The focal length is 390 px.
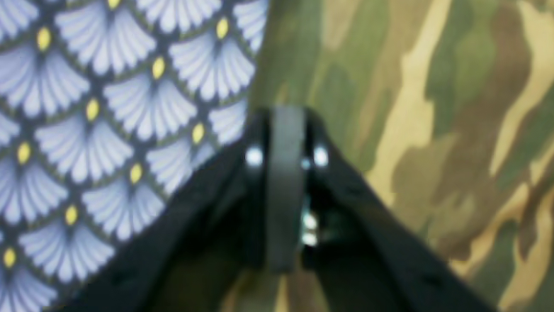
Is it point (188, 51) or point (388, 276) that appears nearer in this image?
point (388, 276)

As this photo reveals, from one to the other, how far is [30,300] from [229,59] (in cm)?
11.8

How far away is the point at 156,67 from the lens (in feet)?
0.46

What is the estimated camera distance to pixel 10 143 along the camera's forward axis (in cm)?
13.5

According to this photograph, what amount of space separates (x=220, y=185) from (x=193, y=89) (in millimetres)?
68

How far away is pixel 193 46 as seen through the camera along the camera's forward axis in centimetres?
14.2

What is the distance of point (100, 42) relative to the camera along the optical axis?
13.6cm

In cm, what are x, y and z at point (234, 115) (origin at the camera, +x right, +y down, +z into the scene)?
(-1.6, -1.5, 14.8)

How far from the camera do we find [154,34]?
0.455ft

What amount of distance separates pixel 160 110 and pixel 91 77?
2.6cm

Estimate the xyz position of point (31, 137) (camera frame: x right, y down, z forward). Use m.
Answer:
(-0.087, -0.007, 0.136)

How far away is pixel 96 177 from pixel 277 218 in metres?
0.08

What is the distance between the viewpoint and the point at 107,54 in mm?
137

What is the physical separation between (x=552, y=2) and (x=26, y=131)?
20.9cm

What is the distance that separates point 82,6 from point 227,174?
0.09 metres

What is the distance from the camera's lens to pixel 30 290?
144mm

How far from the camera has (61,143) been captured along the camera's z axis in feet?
0.46

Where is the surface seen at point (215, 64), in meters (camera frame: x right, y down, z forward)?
(-0.023, -0.034, 0.144)

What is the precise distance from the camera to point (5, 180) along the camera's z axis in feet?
0.45

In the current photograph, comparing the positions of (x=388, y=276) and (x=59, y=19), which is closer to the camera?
(x=388, y=276)

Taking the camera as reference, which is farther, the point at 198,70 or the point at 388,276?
the point at 198,70
